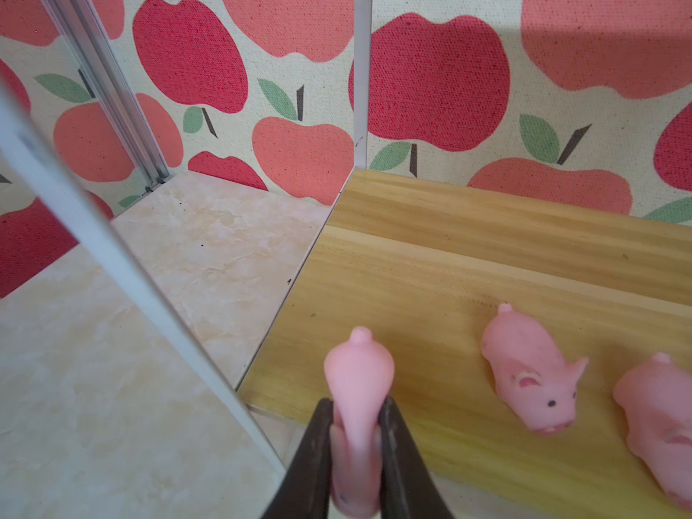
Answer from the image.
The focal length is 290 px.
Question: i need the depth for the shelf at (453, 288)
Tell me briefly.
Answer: I'd say 178 millimetres.

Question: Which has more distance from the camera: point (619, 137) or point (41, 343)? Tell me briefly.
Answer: That's point (41, 343).

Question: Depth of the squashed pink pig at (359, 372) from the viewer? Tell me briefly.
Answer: The camera is 90 millimetres from the squashed pink pig at (359, 372).

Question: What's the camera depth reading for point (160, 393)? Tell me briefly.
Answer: Roughly 304 millimetres.

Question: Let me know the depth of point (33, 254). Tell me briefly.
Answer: Roughly 456 millimetres from the viewpoint.

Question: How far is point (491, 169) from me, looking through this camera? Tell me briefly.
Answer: The camera is 363 millimetres from point (491, 169).

